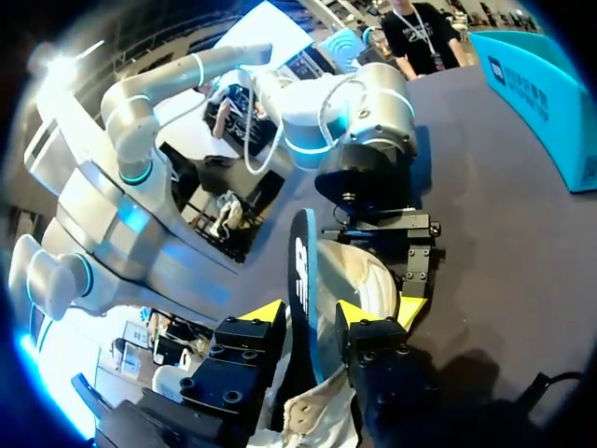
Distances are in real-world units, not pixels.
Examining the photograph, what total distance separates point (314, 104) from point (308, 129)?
4.2 centimetres

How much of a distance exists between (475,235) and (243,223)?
2.333 meters

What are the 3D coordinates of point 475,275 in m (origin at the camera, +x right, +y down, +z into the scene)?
(0.161, 0.046, 0.139)

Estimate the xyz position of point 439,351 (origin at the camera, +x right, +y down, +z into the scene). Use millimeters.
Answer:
(117, 111, 125)

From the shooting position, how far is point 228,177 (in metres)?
2.584

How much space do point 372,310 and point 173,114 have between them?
11.407 feet

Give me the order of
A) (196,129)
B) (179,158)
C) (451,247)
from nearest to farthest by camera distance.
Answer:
(451,247) → (179,158) → (196,129)

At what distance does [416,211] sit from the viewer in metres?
0.157

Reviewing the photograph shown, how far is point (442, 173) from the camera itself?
0.754 ft

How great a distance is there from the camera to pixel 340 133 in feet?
0.961

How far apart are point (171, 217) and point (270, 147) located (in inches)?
44.59

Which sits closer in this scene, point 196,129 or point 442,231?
point 442,231

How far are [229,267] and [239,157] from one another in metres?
2.565

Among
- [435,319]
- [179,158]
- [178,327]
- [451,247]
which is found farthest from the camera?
[179,158]

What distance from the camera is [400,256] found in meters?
0.213

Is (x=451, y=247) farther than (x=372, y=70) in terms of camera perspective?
No

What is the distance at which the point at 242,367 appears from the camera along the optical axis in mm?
60

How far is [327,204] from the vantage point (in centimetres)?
37.3

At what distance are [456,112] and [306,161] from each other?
1.094ft

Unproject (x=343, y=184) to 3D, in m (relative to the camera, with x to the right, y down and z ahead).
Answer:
(0.026, -0.037, 0.155)

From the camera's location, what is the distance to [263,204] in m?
2.666

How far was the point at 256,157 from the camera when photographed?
1527 mm

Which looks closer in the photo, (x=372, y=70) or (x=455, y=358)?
(x=455, y=358)
